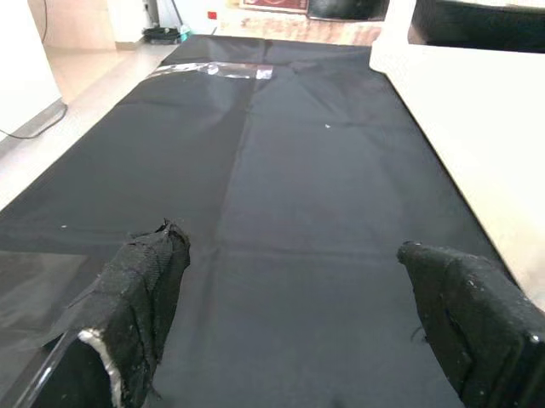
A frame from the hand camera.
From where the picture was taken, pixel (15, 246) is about twenty-two centimetres away.
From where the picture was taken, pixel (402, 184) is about thirty centimetres away.
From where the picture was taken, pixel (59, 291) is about twenty centimetres away.
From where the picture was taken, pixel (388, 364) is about seventeen centimetres away.
